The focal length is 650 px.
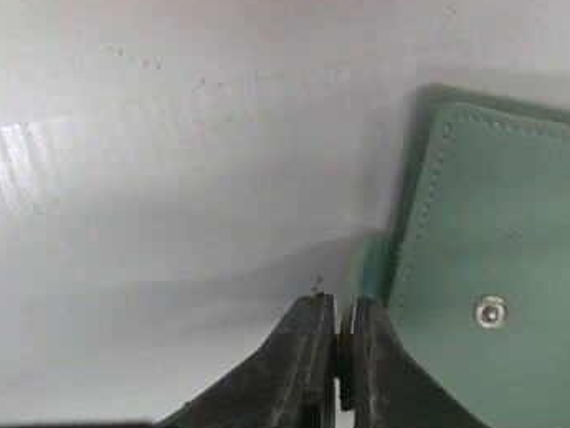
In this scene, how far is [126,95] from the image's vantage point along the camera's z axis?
0.500ft

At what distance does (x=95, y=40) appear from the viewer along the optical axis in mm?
147

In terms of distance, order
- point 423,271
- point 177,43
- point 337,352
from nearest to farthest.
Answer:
point 337,352 → point 177,43 → point 423,271

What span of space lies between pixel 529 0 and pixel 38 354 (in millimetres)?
154

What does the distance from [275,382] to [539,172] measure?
0.355 feet

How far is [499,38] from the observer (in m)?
0.16

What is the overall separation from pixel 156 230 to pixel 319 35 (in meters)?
0.06

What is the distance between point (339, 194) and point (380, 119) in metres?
0.02

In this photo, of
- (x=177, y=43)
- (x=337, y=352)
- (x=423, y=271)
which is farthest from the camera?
(x=423, y=271)

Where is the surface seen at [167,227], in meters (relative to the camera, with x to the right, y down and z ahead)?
(-0.029, 0.003, 0.166)

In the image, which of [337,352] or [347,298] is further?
[347,298]

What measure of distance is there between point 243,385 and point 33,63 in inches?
3.68

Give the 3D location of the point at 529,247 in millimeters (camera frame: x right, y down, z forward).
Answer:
(68, 9, 173)

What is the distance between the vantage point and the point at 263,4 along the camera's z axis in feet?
0.49

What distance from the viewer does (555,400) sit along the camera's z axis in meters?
0.19

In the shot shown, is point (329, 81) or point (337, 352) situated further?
point (329, 81)

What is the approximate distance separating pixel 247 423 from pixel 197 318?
10.3cm

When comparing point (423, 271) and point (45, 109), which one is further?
point (423, 271)

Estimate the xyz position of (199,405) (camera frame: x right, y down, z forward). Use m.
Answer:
(-0.011, 0.024, 0.084)

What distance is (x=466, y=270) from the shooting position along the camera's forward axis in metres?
0.17

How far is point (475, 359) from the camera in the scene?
0.609 ft

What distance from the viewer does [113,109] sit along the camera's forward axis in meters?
0.15

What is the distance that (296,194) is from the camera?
0.17 metres
